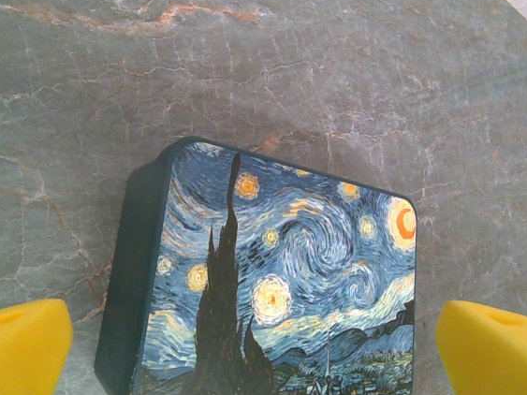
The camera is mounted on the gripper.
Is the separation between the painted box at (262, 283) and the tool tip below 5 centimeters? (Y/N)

N

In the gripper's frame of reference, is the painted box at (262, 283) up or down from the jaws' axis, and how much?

down by 4.5 centimeters

